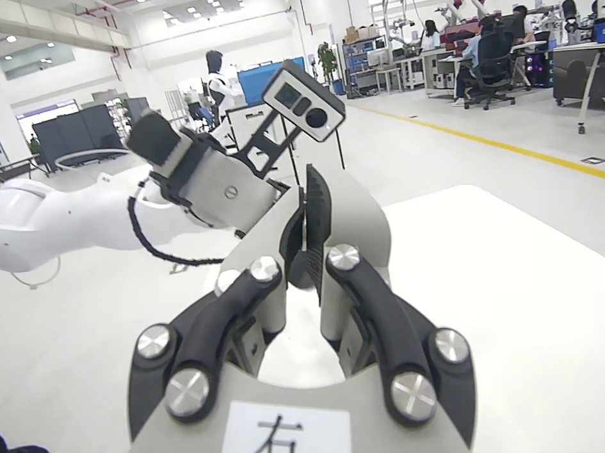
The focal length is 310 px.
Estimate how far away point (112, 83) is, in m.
6.757
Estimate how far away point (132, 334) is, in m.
1.672
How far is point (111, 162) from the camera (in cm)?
569.1
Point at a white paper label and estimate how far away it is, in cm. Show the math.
Pixel: (271, 443)
Endpoints: (224, 439), (350, 451)
Size in pixels = √((350 − 224)² + (451 − 439)²) = 127 px
Physical size ≈ 2.5 cm
Distance from the camera = focal length × physical size ÷ size in pixels = 310 × 2.5 ÷ 127 = 6.1 cm
